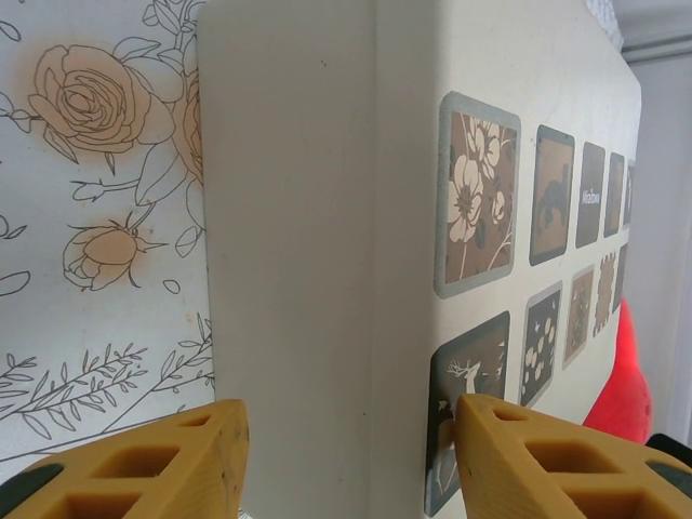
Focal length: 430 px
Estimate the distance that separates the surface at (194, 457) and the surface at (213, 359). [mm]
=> Approx. 79 millimeters.
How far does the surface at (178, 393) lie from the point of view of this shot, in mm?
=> Approx. 135 millimeters.
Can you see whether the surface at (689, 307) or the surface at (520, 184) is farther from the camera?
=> The surface at (689, 307).
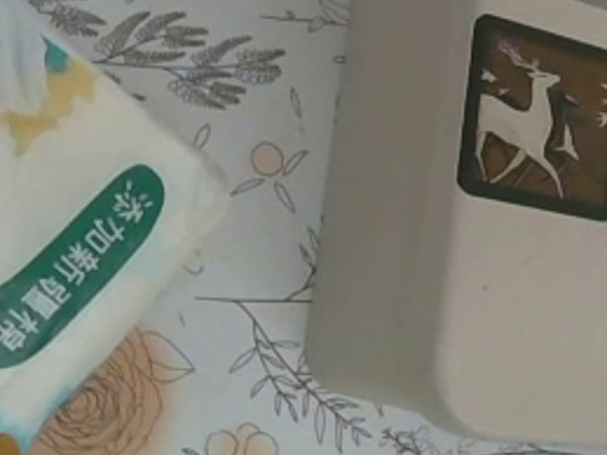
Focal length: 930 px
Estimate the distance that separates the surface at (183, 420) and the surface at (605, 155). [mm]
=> Approx. 127 millimeters.
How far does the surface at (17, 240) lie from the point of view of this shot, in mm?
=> Approx. 181 millimeters.
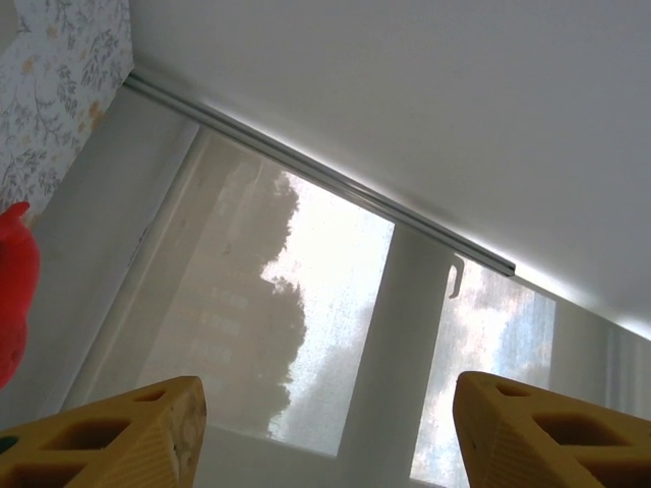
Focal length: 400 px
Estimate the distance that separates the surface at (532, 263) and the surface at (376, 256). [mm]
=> Approx. 446 millimeters.
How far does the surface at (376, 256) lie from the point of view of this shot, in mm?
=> Approx. 980 millimeters.
